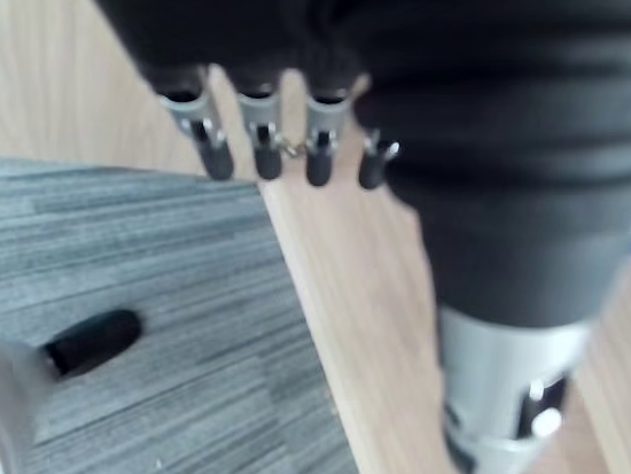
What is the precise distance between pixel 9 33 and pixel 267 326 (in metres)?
0.494

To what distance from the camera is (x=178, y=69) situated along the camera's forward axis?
8.1cm

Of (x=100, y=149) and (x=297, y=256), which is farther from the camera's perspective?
(x=297, y=256)

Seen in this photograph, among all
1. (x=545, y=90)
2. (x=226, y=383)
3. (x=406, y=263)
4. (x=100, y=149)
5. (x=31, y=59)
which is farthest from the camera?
(x=406, y=263)

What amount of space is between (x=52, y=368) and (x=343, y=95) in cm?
51.5

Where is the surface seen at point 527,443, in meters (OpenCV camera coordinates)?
(0.034, 0.033, 0.054)

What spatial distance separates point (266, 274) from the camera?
2.139 feet

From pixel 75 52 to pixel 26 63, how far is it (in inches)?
1.88

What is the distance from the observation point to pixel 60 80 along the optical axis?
0.346m

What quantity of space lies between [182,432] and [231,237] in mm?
326

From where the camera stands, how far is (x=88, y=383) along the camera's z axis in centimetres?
47.1

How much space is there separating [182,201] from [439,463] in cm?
67.6

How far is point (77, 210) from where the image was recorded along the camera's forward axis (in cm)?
53.1

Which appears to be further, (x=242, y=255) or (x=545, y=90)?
(x=242, y=255)

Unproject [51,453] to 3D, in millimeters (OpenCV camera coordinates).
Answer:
(-341, 279, 428)

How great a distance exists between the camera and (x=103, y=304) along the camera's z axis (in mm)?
510

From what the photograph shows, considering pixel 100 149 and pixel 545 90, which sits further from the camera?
pixel 100 149

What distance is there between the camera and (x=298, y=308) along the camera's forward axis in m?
0.664

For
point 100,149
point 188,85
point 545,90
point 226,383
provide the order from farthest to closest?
point 226,383 > point 100,149 > point 188,85 > point 545,90

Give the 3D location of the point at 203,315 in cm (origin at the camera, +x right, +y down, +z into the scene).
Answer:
(-18.8, 13.0, 57.3)

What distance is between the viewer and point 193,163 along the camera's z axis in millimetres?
546

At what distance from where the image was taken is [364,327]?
2.099ft

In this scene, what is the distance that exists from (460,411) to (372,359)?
609mm
